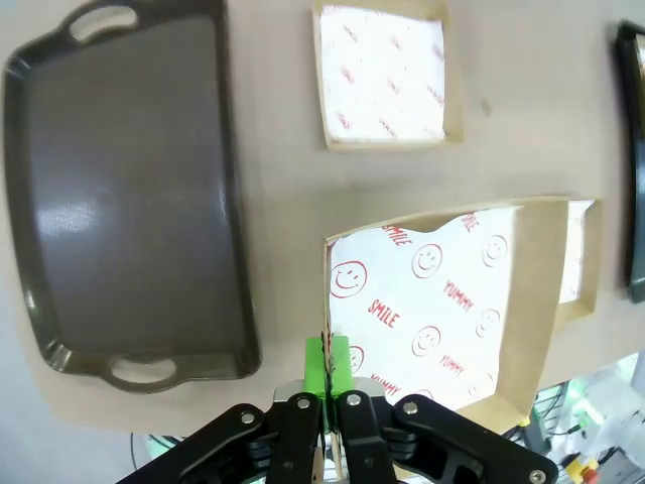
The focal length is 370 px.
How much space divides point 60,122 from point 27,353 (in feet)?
1.003

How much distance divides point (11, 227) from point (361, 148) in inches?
15.96

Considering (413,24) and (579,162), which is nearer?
(413,24)

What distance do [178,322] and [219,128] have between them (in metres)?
0.201

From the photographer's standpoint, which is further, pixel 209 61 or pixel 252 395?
pixel 252 395

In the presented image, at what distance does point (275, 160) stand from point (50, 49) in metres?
0.303

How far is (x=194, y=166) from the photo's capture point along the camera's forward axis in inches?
12.93

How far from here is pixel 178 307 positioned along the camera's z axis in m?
0.356

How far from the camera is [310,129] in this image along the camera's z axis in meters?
0.330

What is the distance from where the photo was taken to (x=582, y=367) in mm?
408

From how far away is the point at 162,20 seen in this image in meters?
0.293

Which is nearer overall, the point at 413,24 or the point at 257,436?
the point at 257,436

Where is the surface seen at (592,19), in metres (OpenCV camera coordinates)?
(0.353, -0.297, 0.311)

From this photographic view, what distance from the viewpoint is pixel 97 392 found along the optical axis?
0.375m

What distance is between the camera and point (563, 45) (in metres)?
0.319

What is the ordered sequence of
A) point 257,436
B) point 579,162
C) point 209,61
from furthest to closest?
point 579,162, point 209,61, point 257,436

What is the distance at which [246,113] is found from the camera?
1.062 feet

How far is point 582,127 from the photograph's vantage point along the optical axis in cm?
34.0

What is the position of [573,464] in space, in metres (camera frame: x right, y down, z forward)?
(0.619, 0.534, 0.623)

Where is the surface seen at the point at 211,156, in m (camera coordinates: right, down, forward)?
(-0.105, -0.085, 0.327)

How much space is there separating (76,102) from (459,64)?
40.5 centimetres

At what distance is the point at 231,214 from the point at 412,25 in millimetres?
261

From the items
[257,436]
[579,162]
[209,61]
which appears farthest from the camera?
[579,162]
